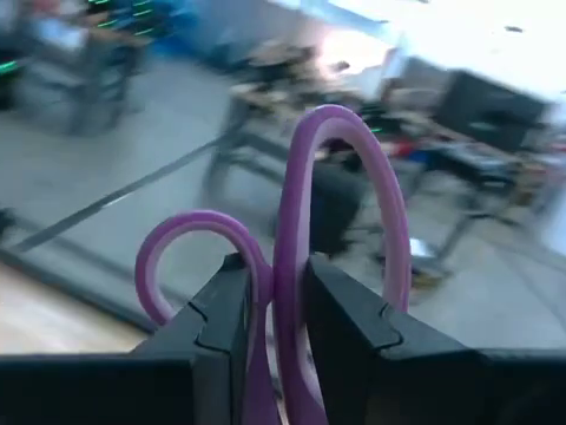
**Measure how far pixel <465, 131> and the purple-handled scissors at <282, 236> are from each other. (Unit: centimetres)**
311.3 cm

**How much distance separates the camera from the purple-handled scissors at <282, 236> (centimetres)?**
10.2 cm

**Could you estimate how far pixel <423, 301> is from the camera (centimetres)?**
265.4 cm

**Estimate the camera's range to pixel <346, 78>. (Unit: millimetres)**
3153 mm

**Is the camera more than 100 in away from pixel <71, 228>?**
no

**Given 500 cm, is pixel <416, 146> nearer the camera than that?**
yes

